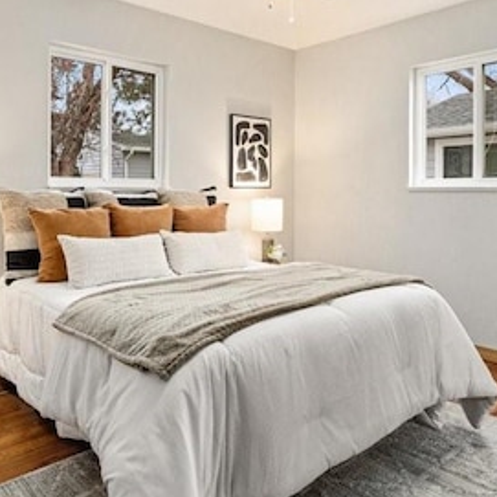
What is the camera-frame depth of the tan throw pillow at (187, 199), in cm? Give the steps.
Edges: (159, 198), (209, 200)
Real span across the view ~ 36.6 cm
Span in pixels = sqrt((209 - 159)**2 + (200 - 198)**2) = 50 px
Focal length ~ 510 px
Distance from the camera = focal length * real span / span in pixels = 510 * 36.6 / 50 = 373.3 cm
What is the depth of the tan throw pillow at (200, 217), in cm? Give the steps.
Edges: (172, 217), (227, 217)
Real span across the view ~ 37.3 cm
Span in pixels = 227 - 172 = 55 px
Distance from the camera = focal length * real span / span in pixels = 510 * 37.3 / 55 = 345.9 cm
